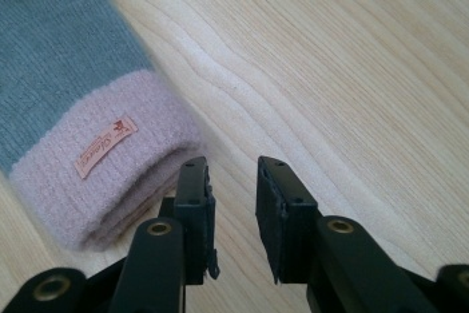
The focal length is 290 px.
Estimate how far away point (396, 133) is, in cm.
17.2
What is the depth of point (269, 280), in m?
0.15
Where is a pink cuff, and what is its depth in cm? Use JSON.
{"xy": [106, 174], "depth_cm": 12.1}
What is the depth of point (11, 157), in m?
0.14
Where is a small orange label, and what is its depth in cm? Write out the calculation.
Location: (104, 146)
Edges: (77, 169), (131, 120)
Span in the image = √((131 − 77)² + (169 − 120)²) = 73 px
True span ≈ 3.1 cm
Distance from the camera = focal length × true span ÷ span in the image = 290 × 3.1 ÷ 73 = 12.3 cm
